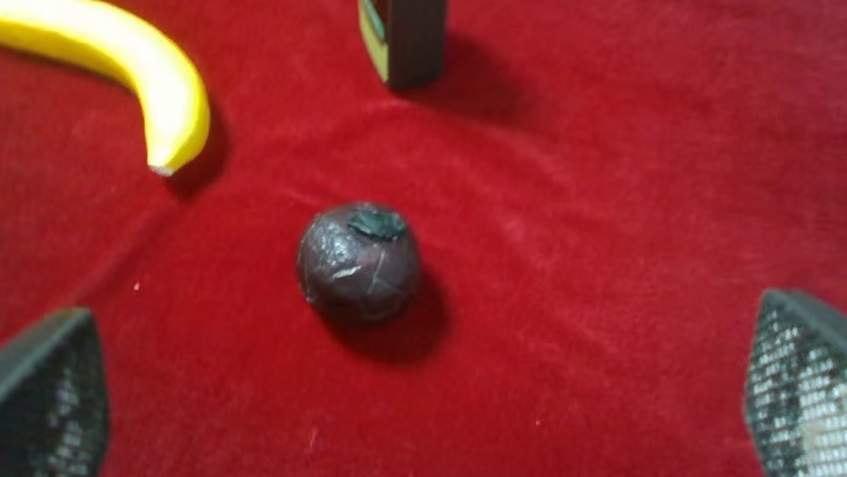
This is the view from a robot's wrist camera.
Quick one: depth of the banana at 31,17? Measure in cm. 48.0
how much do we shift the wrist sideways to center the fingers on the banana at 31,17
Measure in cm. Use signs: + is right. -21.2
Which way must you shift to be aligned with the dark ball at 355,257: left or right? left
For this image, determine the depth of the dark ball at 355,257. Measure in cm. 37.1
